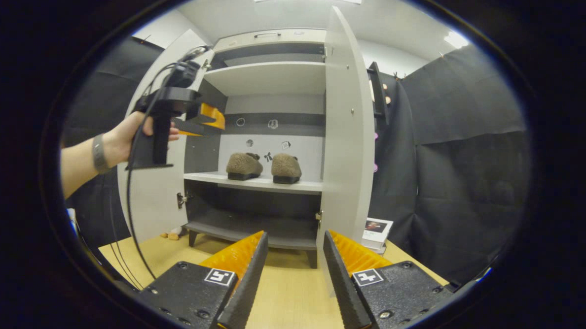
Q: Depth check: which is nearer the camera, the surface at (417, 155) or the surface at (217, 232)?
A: The surface at (217, 232)
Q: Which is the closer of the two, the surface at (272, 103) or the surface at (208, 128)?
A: The surface at (208, 128)
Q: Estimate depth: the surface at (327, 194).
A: 13.0 inches
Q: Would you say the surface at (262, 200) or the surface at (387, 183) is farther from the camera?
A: The surface at (387, 183)
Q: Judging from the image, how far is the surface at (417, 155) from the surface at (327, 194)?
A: 38.2 inches
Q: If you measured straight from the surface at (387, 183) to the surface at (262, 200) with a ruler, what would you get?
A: 31.4 inches
